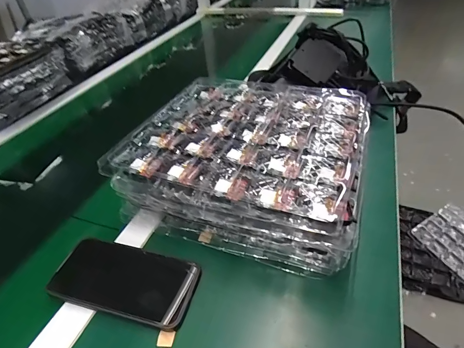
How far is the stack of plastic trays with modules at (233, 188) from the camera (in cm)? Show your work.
Edge pixels: (97, 166), (362, 166)
True span across the line of sight ≈ 37.8 cm
Span in pixels = 362 - 97 = 265 px
Focal length ≈ 300 px
Distance = focal length × true span / span in pixels = 300 × 37.8 / 265 = 42.8 cm
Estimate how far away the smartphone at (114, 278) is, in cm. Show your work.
Edge pixels: (62, 263), (190, 300)
True span across the line of sight ≈ 15.0 cm
Span in pixels = √((190 - 62)² + (300 - 263)²) = 133 px
Distance = focal length × true span / span in pixels = 300 × 15.0 / 133 = 33.8 cm
